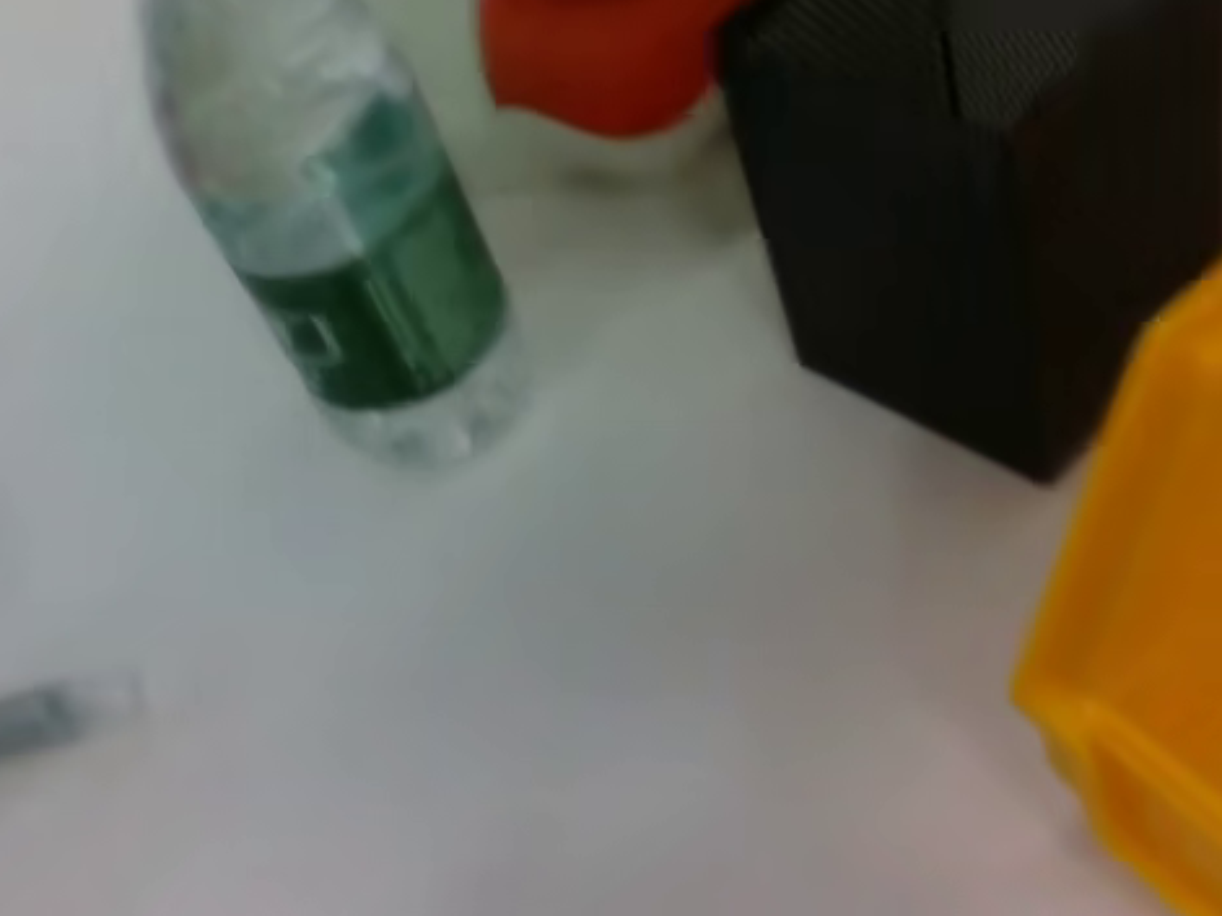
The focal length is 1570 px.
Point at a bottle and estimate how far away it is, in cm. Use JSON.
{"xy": [338, 245], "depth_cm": 35.4}
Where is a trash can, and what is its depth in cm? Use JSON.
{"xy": [1166, 686], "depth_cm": 25.1}
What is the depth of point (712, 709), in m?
0.339
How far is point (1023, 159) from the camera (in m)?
0.280
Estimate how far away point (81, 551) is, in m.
0.437
